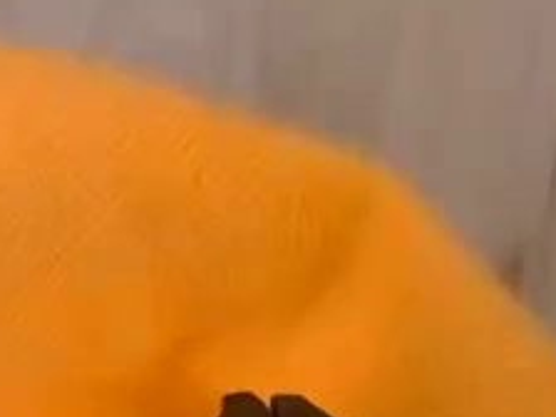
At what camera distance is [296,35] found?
220mm

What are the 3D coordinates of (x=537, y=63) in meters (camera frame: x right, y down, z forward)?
(0.068, -0.038, 0.229)

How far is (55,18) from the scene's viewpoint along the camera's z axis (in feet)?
0.69

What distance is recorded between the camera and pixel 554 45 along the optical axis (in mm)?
230

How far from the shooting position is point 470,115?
0.23 m

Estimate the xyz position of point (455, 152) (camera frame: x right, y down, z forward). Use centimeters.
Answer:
(4.7, -1.4, 22.6)

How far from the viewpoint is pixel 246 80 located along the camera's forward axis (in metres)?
0.22

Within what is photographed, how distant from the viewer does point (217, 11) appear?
21.7 centimetres

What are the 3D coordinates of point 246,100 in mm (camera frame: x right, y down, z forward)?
(-9, -28, 218)

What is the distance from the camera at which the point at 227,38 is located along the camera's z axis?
0.712ft

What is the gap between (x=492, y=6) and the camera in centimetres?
22.7

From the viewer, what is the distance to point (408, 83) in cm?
22.4
